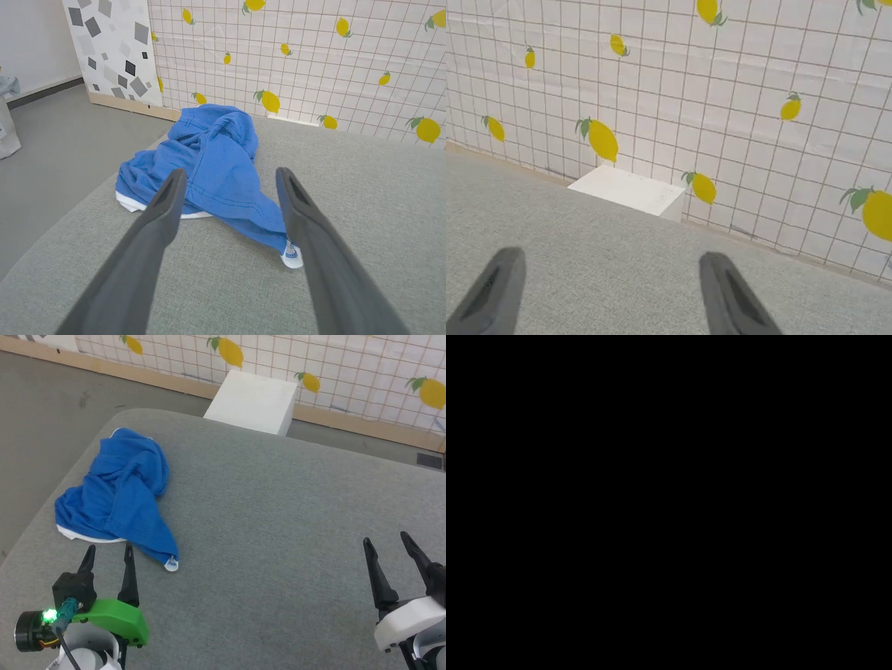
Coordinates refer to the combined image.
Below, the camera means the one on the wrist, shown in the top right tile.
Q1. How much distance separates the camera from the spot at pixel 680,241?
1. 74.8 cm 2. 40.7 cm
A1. 2

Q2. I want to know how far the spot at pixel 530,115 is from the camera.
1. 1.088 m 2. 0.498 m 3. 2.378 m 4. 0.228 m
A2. 1

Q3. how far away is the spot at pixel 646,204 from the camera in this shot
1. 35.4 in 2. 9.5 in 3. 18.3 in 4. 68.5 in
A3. 1

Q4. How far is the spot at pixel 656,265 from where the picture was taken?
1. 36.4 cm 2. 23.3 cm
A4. 1

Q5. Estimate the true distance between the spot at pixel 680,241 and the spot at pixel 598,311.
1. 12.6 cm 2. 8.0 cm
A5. 1

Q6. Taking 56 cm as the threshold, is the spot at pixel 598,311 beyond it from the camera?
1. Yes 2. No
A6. 2

